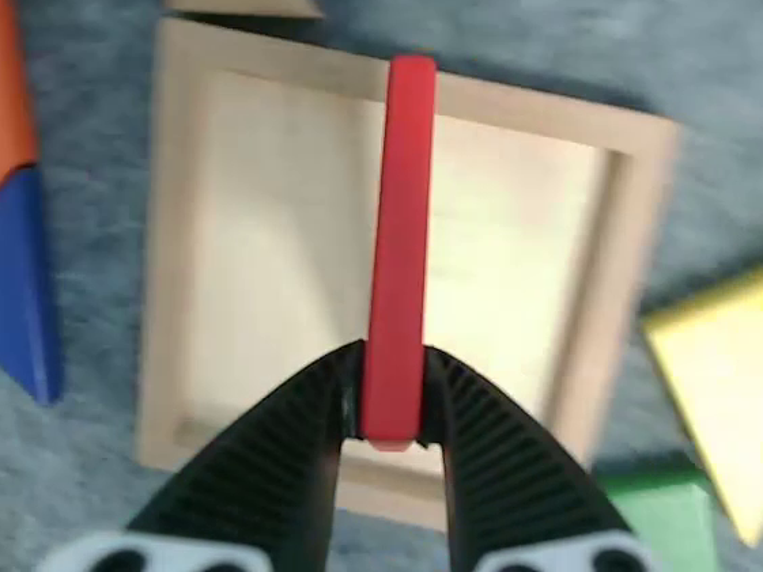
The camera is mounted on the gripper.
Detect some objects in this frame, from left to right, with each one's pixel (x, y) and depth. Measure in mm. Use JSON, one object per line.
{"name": "wooden tray", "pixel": [267, 150], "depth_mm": 155}
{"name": "green block", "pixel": [671, 512], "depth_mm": 166}

